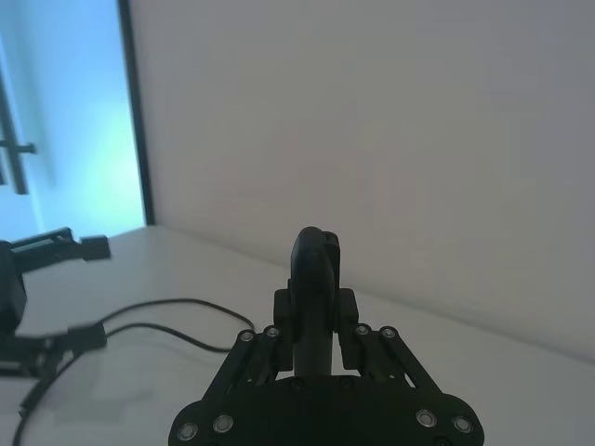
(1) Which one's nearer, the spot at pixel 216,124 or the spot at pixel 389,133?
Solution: spot at pixel 389,133
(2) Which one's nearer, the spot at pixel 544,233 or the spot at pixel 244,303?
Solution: spot at pixel 544,233
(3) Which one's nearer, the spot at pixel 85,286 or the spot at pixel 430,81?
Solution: spot at pixel 430,81
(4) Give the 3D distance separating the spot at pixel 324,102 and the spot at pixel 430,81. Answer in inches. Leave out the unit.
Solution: 5.8
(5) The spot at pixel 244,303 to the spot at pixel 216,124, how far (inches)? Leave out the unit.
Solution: 12.9
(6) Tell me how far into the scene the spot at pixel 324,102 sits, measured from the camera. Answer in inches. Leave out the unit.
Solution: 20.7
